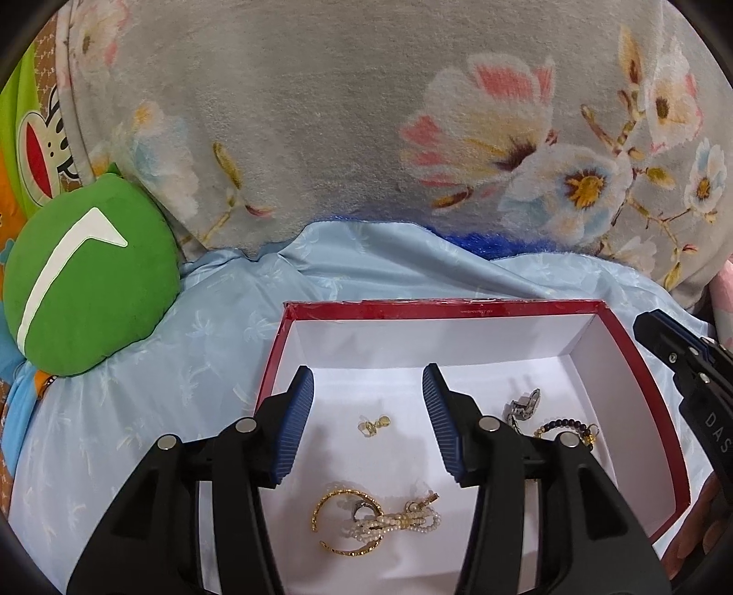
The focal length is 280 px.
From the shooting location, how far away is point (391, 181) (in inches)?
12.79

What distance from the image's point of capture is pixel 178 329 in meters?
0.299

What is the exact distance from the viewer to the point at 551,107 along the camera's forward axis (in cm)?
20.9

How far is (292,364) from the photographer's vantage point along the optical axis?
22.6cm

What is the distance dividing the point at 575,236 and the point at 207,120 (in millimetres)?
536

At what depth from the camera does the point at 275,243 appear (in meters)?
0.396

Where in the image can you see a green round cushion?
[91, 279]

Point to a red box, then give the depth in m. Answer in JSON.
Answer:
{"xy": [435, 308], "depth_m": 0.228}

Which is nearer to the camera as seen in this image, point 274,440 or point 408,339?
point 274,440

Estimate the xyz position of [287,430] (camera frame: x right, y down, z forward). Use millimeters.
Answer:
(-25, 42, 80)

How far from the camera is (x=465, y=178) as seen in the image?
12.12 inches

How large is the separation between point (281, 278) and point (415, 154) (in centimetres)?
22.3

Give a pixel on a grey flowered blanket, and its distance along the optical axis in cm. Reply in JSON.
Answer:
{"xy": [367, 115], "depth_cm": 25.7}

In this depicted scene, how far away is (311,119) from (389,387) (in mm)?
295

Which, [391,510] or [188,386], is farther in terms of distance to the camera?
[188,386]

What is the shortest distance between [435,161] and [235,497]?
33.9 centimetres

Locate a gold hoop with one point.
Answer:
[335,504]

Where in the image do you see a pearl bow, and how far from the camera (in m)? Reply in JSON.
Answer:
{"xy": [399, 522], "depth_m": 0.156}

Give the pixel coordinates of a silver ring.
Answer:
(363, 505)

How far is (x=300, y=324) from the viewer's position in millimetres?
236

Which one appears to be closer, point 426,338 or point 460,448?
point 460,448

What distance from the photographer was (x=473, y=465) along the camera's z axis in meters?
0.063

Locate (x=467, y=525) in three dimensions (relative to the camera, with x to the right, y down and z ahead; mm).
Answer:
(80, 181, 158)
